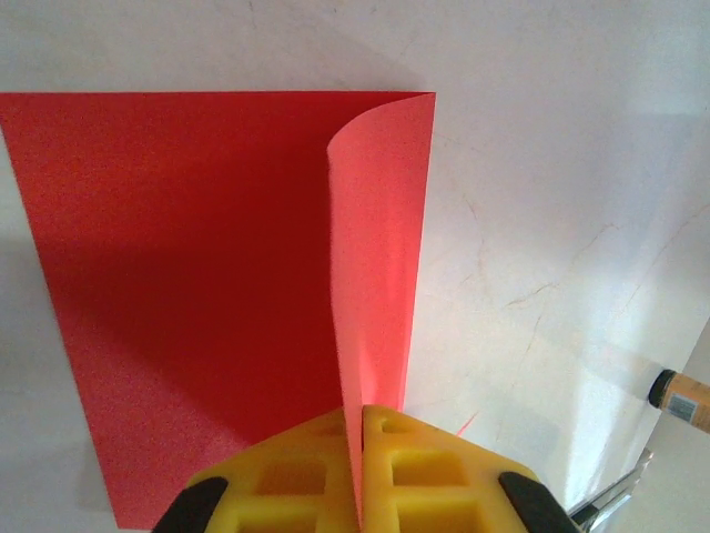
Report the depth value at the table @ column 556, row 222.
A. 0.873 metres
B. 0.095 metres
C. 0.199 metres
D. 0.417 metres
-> C.
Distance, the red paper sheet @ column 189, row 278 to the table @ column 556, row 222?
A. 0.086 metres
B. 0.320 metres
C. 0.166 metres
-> C.
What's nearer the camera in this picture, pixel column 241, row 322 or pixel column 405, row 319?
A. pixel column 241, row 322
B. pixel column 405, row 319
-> A.
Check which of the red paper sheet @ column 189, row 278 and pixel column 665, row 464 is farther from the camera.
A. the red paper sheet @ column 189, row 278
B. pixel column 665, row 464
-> B.
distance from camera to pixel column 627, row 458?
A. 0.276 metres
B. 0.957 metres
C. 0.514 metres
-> C.
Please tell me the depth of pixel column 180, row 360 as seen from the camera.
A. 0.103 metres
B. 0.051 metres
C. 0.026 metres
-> A.
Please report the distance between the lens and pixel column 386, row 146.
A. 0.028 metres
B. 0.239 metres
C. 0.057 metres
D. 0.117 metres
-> D.
